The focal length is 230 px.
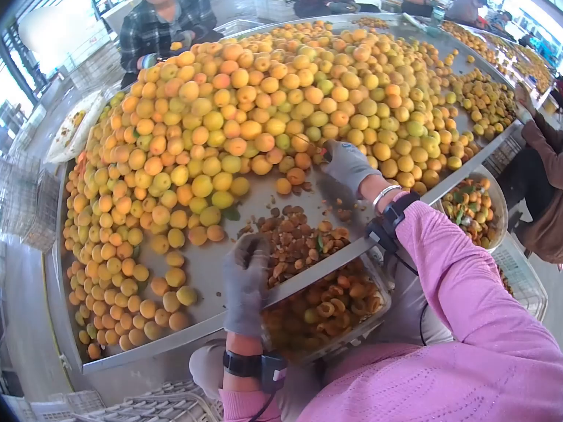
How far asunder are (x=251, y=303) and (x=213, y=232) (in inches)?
8.40

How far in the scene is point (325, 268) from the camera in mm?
390

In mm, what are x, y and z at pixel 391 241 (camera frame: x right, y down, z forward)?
(188, 53, 354)

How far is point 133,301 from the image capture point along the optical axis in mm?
405

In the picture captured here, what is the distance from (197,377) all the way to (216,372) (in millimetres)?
45

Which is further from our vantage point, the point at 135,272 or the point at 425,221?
the point at 135,272

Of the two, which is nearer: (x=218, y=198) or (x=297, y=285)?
(x=297, y=285)

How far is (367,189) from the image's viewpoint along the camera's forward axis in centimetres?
36.3

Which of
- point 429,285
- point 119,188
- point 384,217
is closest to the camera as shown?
point 429,285

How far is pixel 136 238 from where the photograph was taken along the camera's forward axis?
47.2 centimetres

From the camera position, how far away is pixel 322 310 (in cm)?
53.0

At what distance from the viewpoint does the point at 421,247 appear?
27.5cm

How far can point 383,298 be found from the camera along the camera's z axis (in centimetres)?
54.7

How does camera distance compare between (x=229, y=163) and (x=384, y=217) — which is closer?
(x=384, y=217)

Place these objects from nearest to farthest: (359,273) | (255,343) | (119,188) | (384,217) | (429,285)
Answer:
(429,285) < (255,343) < (384,217) < (119,188) < (359,273)

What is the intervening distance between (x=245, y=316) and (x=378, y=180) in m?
0.303

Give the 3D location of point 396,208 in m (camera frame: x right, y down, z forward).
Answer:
(0.181, -0.004, 0.326)

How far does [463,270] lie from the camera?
20.6 cm

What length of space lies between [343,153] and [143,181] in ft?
1.443

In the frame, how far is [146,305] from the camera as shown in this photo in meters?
0.390

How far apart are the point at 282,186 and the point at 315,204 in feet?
0.270

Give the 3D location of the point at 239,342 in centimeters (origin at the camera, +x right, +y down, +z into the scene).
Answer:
(-6.0, 17.9, 26.9)

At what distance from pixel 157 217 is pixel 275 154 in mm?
291
